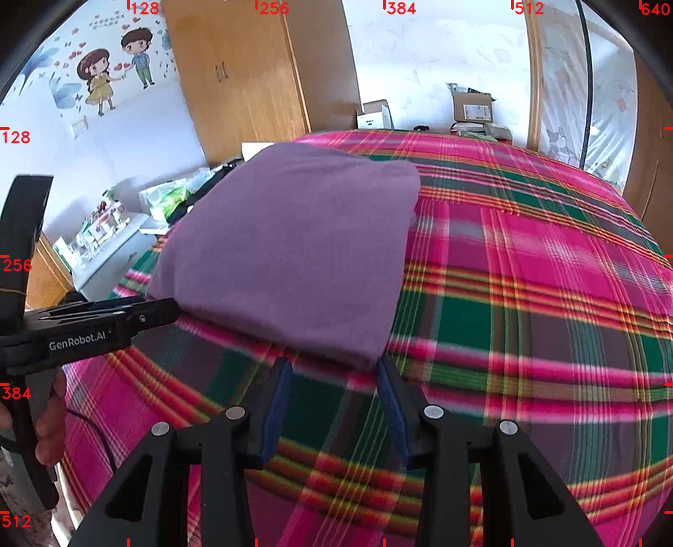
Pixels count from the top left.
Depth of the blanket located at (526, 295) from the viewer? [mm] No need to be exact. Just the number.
150
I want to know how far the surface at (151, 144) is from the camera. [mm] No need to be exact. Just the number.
983
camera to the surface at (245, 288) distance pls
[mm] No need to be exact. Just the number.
148
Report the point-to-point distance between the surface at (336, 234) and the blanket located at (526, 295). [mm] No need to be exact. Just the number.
144
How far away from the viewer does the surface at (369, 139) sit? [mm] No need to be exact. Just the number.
431
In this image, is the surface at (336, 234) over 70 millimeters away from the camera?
Yes.
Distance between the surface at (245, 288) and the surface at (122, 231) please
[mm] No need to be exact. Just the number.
1024
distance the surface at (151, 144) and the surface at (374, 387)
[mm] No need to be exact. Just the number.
1610
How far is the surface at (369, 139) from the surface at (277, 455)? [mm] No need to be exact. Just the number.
510
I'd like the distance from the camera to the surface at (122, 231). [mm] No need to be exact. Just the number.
750
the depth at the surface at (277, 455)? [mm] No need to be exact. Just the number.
113
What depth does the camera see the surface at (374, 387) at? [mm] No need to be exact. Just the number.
131
